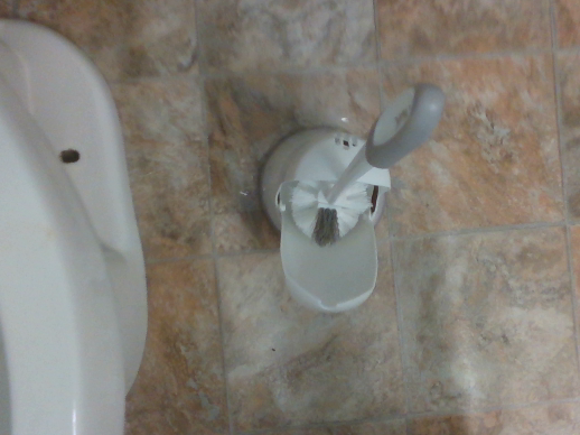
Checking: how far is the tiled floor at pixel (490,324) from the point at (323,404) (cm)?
The distance is about 20.3cm.
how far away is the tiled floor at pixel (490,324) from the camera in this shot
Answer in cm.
74.6cm or so.
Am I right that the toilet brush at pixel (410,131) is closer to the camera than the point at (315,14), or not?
Yes
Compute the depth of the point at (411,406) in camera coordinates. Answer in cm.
Maybe 74.3cm.
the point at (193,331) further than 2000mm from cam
No
